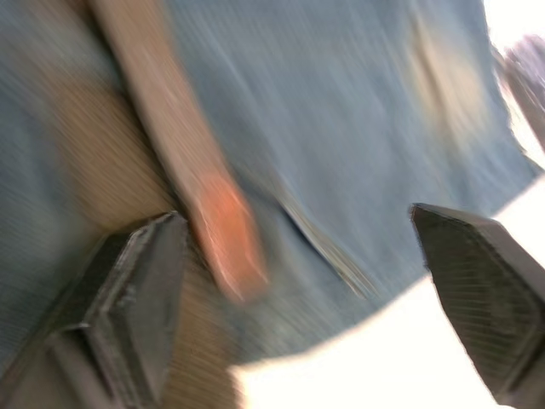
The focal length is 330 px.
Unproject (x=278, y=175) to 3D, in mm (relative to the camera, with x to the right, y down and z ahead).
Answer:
(2, -11, 130)

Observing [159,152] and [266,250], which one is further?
[266,250]

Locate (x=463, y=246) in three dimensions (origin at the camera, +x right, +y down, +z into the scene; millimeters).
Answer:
(43, 10, 75)

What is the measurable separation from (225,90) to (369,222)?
0.297ft

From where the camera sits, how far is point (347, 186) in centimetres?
16.1

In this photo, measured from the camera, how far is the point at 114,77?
9.9cm

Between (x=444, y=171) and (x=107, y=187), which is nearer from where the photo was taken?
(x=107, y=187)

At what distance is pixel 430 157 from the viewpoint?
0.222 m

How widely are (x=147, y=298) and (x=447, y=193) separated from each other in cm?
21.0

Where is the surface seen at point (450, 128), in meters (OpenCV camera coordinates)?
(0.136, -0.057, 0.255)

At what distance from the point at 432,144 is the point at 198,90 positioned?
17.5cm

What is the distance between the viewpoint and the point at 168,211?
97mm

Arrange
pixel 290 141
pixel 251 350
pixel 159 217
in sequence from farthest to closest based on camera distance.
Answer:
pixel 290 141 → pixel 251 350 → pixel 159 217

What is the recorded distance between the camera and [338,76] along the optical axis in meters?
0.184

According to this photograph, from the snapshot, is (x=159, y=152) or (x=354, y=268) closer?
(x=159, y=152)

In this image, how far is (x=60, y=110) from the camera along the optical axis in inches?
3.51

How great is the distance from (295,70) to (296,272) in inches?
3.82

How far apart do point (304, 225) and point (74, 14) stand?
0.101 metres

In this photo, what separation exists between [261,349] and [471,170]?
0.740ft

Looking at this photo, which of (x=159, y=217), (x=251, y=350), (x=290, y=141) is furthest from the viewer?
(x=290, y=141)

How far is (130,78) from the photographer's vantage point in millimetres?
97

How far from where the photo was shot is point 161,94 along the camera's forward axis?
103 mm

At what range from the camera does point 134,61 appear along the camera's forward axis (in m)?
0.098
